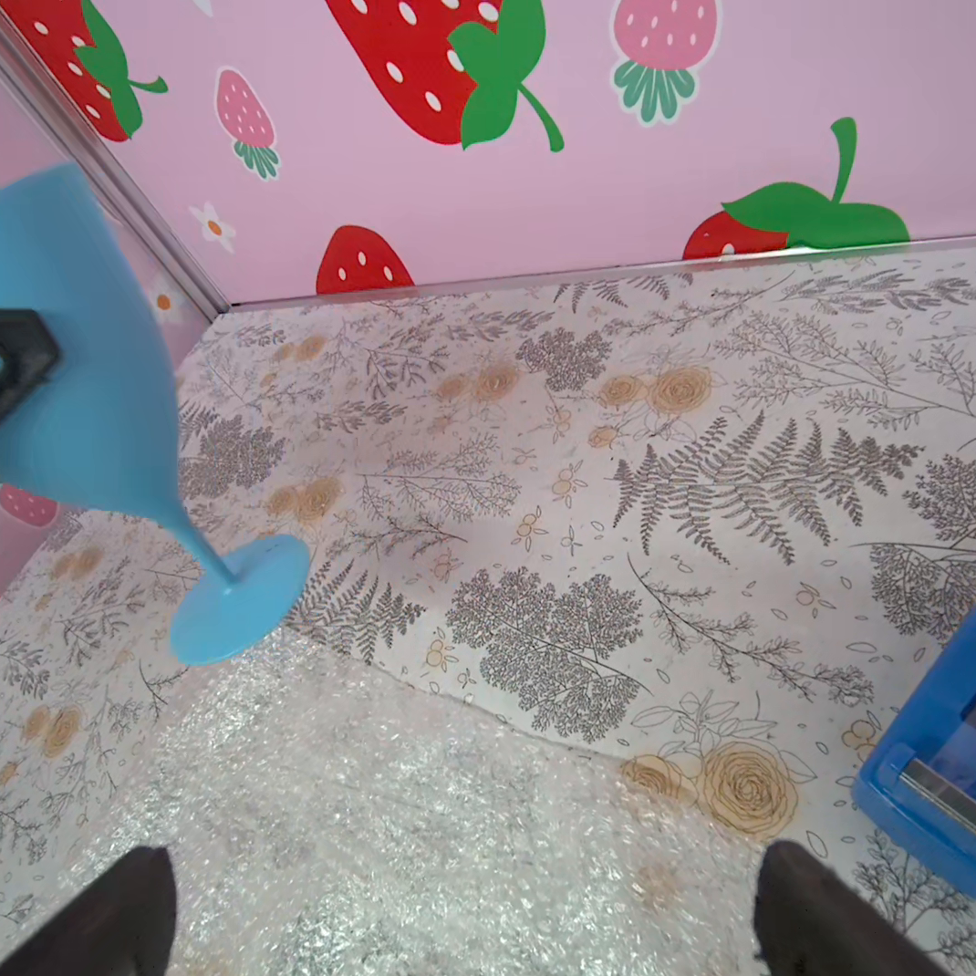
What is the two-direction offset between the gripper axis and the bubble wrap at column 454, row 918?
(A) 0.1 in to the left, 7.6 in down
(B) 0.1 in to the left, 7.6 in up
(A)
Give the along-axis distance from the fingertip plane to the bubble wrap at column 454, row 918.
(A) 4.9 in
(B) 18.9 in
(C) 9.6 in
(A)
